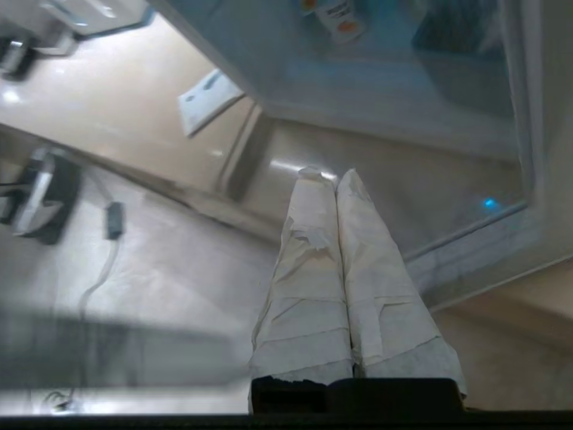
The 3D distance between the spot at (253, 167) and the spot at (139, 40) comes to 55 centimeters.
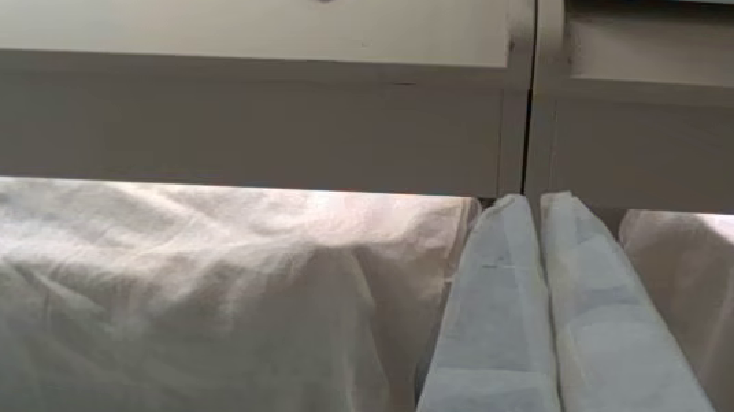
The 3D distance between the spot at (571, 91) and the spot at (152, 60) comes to 25 centimeters.
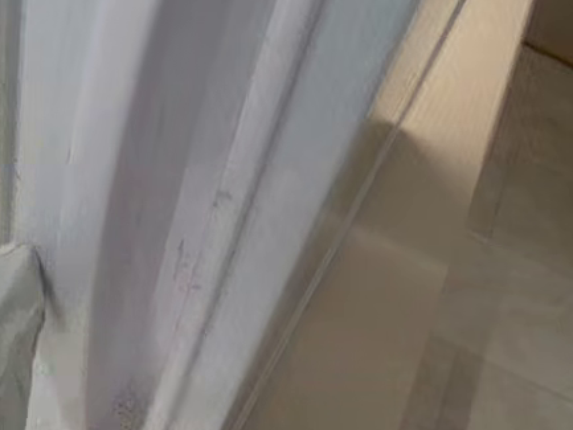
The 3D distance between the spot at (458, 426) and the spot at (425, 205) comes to 99 centimeters.
